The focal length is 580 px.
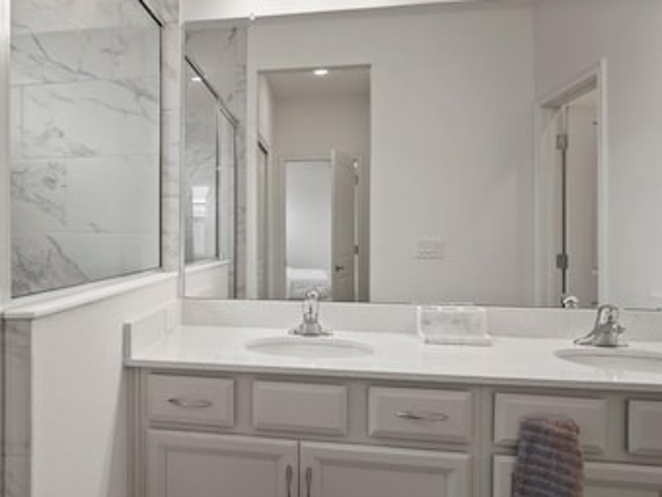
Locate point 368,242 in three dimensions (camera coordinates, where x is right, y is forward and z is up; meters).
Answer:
(0.12, 2.18, 0.02)

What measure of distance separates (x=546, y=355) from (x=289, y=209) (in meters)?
0.96

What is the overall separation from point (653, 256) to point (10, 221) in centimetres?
199

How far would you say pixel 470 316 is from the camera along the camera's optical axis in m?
2.02

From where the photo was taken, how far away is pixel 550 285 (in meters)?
2.16

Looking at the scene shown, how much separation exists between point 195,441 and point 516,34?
1712mm

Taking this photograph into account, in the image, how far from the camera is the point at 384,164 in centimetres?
217

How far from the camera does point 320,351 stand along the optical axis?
1997 mm

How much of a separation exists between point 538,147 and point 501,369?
0.87m

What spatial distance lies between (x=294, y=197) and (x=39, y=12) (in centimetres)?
111

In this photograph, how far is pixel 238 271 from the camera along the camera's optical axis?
2190 mm

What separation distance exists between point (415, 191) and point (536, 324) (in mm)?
601

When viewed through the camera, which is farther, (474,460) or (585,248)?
(585,248)

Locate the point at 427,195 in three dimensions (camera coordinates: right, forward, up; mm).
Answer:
(321, 2164, 187)

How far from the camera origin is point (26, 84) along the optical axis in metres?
1.23

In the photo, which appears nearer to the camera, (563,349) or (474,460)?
(474,460)

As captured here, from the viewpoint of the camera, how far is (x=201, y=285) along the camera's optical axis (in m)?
2.18

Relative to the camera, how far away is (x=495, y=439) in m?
1.59

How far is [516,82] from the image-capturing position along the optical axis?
7.06 ft

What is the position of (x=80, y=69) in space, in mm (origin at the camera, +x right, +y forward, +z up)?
(-713, 1558, 513)

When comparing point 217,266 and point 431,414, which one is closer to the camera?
point 431,414
